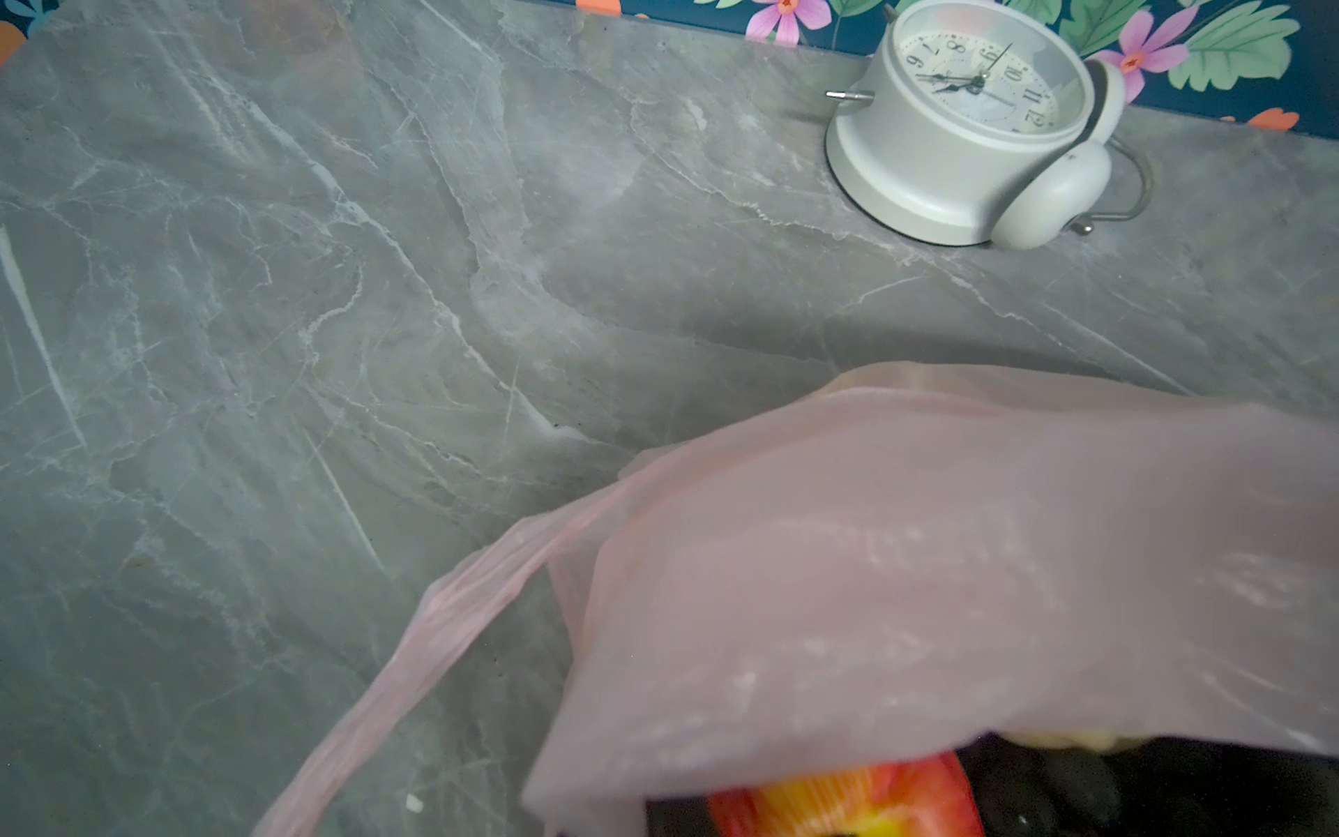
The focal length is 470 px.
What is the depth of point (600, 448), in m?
0.193
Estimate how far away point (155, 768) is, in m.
0.143
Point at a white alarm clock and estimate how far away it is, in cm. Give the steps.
Location: (969, 132)
Edges: (868, 68), (1095, 202)
Apparent span = √((1095 − 868)² + (202 − 68)²) = 264 px
Actual span ≈ 11.8 cm
Distance = focal length × actual span / apparent span = 470 × 11.8 / 264 = 21.0 cm
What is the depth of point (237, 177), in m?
0.232
